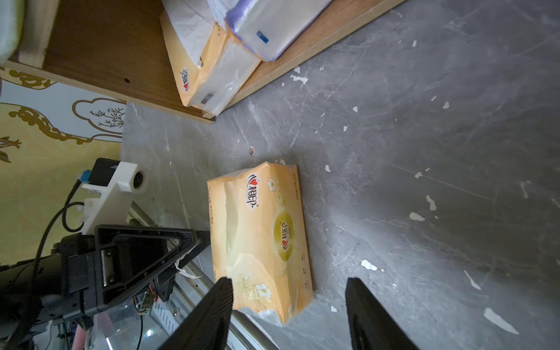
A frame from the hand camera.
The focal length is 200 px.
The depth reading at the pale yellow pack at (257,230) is 17 cm.
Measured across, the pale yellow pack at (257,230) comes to 10 cm.
